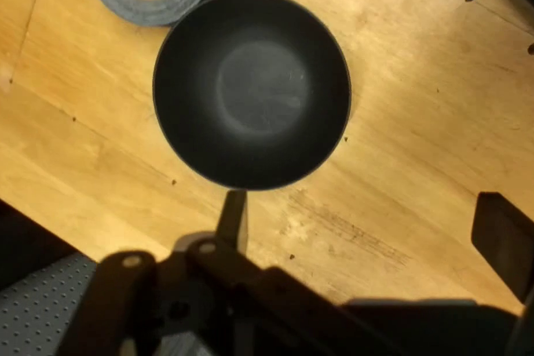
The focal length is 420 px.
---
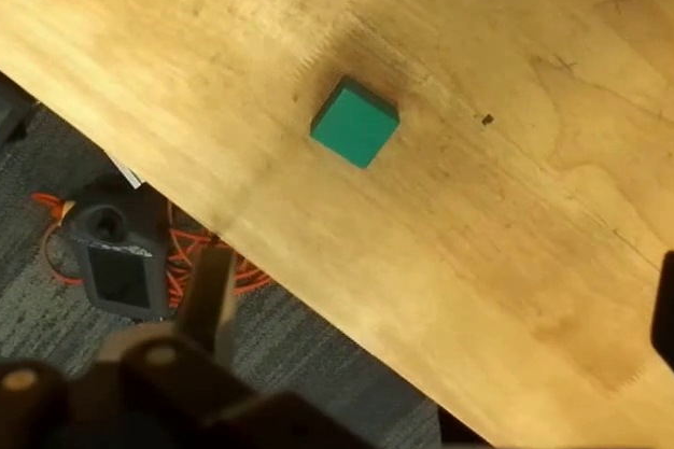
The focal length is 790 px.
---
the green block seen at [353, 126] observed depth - 39.5 cm
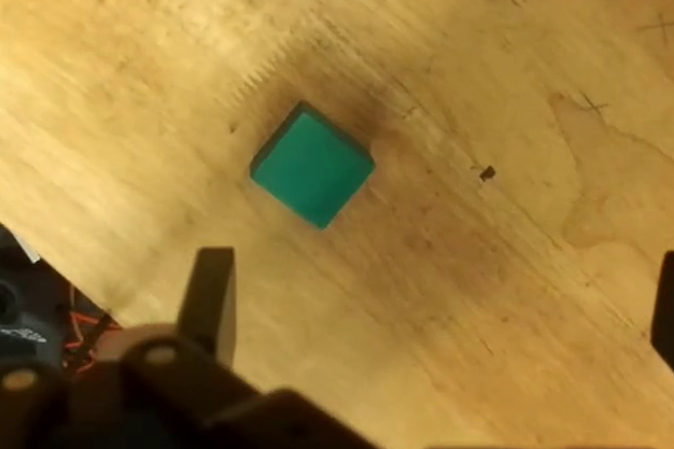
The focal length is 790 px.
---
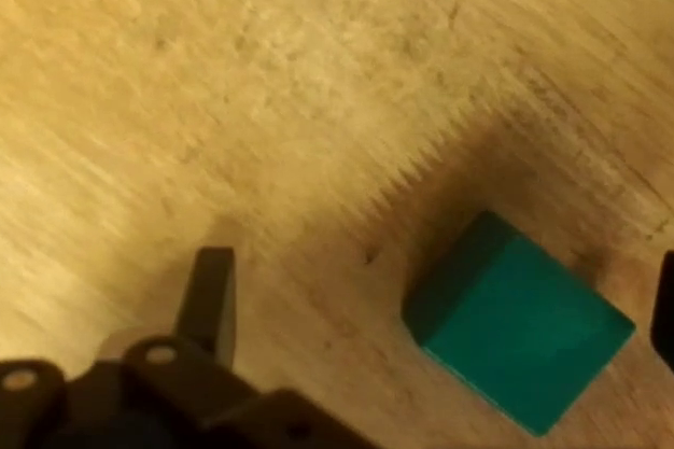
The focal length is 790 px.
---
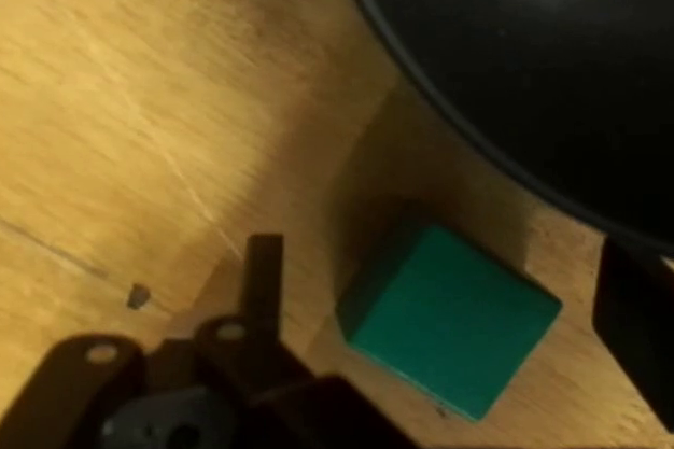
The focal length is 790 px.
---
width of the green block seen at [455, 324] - 4.0 cm
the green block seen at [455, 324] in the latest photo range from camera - 16.5 cm
